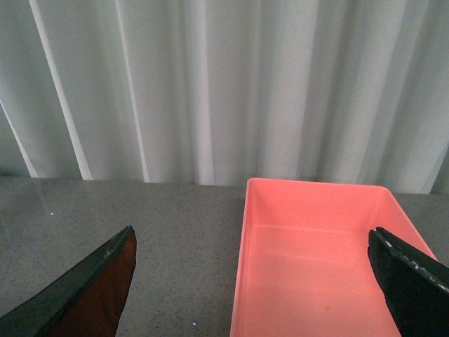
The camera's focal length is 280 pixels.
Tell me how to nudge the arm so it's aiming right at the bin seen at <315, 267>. 5.5 inches right, then 11.6 inches down.
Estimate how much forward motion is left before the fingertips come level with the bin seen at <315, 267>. Approx. 9.5 inches.
